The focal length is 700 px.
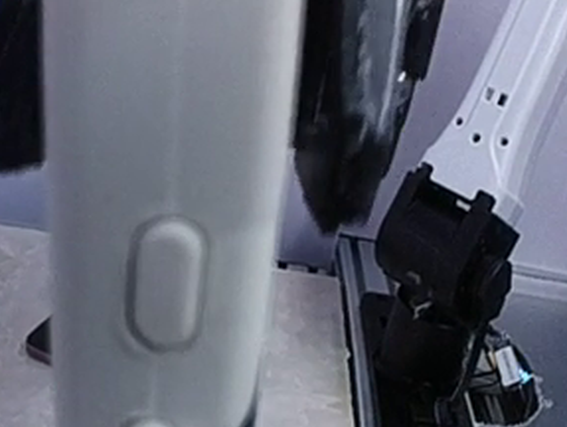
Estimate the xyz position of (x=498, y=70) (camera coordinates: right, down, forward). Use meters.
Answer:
(0.137, -0.090, 0.422)

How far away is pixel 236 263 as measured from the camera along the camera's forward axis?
4.4 cm

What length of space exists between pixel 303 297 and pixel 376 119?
1.691ft

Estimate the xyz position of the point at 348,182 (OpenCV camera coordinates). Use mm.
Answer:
(8, -4, 81)

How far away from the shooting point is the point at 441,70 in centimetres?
65.6

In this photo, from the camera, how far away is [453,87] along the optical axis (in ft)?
2.172

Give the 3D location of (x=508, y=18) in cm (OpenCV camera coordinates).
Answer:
(14.8, -12.5, 42.8)

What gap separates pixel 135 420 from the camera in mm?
46

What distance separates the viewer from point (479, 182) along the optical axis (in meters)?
0.415

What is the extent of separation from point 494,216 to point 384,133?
35.5 cm

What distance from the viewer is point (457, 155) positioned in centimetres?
42.7

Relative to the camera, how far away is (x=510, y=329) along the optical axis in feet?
1.966

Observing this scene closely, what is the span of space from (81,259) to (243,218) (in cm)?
1.1

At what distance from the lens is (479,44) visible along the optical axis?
0.645 m

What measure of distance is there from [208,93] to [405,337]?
1.471 ft

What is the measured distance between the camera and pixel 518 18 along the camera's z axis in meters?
0.421
